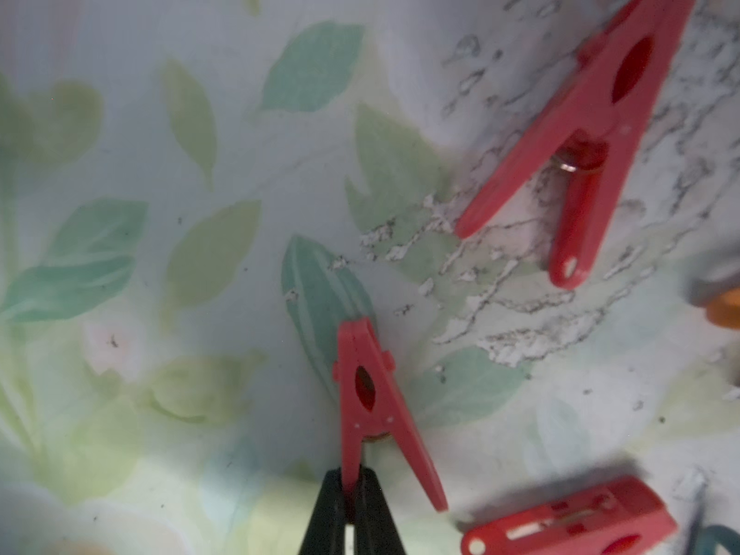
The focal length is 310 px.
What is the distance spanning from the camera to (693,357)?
8.8cm

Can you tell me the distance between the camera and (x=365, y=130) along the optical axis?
0.077 metres

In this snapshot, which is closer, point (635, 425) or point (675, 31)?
point (675, 31)

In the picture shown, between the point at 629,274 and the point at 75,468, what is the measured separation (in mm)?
174

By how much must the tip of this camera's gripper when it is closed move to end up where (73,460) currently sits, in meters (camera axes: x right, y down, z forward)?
(-0.091, 0.000, 0.000)

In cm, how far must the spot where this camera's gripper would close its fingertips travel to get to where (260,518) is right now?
3.6

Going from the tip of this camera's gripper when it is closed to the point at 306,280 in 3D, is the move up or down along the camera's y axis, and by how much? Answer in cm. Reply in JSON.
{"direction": "up", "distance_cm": 5.5}

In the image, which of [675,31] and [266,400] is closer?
[675,31]

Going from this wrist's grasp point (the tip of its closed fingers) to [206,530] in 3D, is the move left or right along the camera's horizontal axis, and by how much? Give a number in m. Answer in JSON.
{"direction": "left", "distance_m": 0.049}

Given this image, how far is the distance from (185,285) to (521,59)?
3.87 inches

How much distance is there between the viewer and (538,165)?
0.073m

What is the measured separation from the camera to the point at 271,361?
3.43 inches

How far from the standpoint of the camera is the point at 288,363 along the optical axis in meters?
0.087

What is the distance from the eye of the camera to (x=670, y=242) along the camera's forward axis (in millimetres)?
83

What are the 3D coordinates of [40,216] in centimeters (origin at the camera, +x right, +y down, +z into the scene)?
(-9.0, -1.6, 7.9)

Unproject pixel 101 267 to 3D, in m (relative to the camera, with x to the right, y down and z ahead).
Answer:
(-0.075, -0.003, 0.082)

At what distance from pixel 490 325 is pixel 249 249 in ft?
0.222

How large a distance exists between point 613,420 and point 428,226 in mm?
74

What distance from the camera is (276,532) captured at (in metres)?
0.098

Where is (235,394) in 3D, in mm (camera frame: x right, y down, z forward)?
(-41, 33, 89)

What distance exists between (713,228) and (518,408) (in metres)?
0.063

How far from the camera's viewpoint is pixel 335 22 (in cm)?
7.4

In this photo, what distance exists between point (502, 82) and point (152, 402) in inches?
4.93

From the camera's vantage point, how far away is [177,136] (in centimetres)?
7.7
